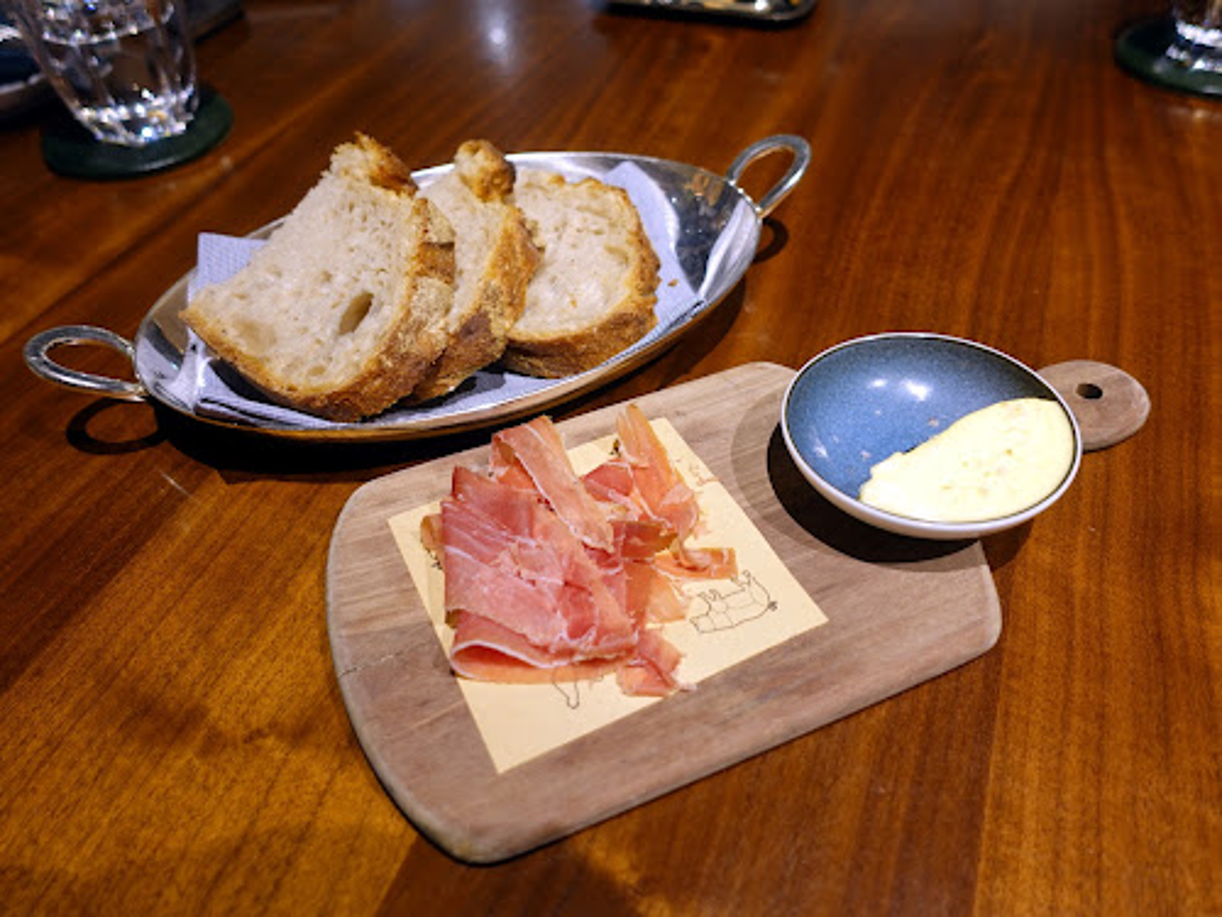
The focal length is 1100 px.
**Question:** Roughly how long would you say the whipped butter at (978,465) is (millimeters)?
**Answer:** 67 millimeters.

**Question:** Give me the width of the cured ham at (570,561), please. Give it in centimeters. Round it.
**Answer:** 8 centimeters.

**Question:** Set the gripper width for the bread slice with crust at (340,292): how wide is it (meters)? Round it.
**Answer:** 0.09 meters.

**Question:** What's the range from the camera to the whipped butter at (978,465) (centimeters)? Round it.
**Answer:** 34 centimeters.

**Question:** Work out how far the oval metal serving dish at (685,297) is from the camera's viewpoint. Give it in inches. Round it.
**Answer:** 16 inches.

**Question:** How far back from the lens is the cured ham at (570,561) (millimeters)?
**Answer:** 320 millimeters.

